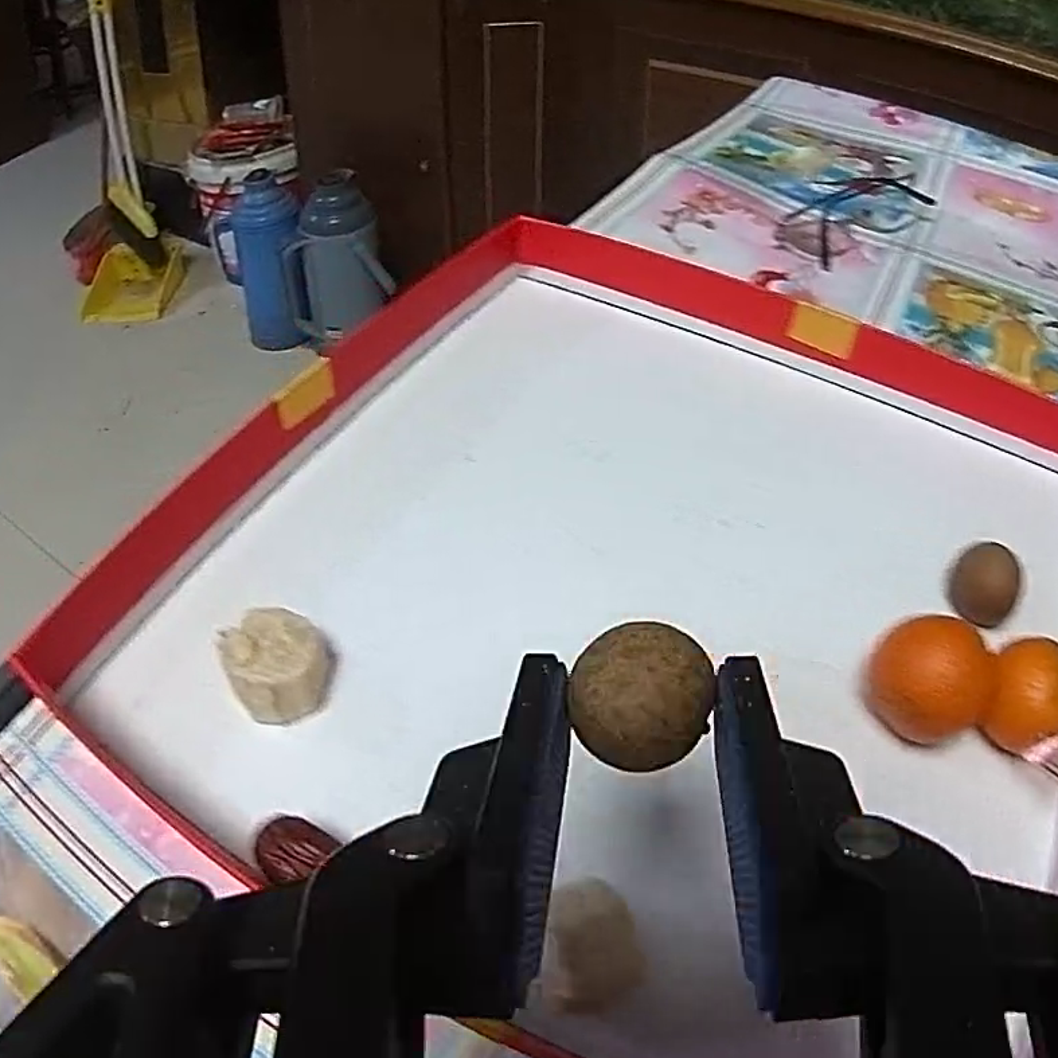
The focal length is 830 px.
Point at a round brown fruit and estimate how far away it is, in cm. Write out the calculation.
Pixel: (640, 698)
Edge pixels: (642, 621), (642, 773)
Apparent span = 773 − 621 = 152 px
Actual span ≈ 2.2 cm
Distance from the camera = focal length × actual span ÷ apparent span = 830 × 2.2 ÷ 152 = 12.0 cm
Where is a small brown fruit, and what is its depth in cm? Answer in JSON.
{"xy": [983, 582], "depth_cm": 22.6}
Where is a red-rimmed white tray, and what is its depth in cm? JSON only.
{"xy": [436, 311], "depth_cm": 29.8}
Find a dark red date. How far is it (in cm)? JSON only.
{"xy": [293, 843], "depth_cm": 15.1}
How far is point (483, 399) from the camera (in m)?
0.284
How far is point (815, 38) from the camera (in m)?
1.152
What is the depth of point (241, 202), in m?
1.388
